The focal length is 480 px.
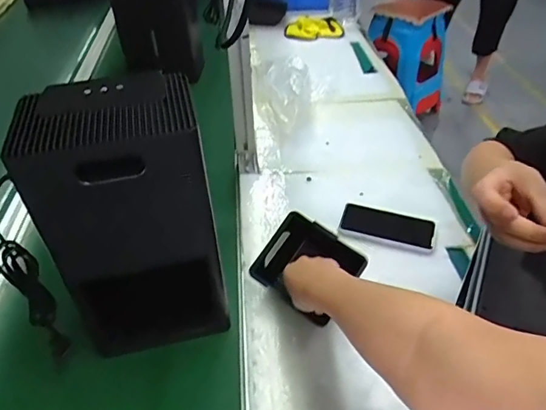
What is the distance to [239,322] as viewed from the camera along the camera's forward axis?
2.351ft

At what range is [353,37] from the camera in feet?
4.927

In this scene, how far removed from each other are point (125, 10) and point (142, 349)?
0.881m

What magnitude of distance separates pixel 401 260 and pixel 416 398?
0.479 meters

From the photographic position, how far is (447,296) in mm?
759

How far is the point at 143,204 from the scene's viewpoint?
0.524 meters

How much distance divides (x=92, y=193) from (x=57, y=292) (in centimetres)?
20.9

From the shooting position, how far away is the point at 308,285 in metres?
0.550

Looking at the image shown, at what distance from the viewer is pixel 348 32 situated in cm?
155.0

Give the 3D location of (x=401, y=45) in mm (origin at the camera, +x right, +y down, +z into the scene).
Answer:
(585, -726, 2185)

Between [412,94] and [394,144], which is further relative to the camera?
[412,94]

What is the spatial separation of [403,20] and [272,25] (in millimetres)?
772

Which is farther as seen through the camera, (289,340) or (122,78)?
(122,78)

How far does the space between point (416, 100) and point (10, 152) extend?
2262 millimetres

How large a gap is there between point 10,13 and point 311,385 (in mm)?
1722

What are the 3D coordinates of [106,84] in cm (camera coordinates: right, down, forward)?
(-19.2, -13.9, 55.4)

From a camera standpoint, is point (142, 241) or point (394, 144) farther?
point (394, 144)

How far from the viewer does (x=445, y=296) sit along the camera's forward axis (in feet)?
2.497

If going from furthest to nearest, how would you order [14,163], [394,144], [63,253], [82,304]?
1. [394,144]
2. [82,304]
3. [63,253]
4. [14,163]

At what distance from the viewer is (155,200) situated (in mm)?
525

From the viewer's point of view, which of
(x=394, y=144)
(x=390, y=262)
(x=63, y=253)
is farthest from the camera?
(x=394, y=144)

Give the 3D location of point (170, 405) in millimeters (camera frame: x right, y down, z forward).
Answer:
(-137, 269, 646)

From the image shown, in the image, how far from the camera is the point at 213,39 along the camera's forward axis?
1346 millimetres
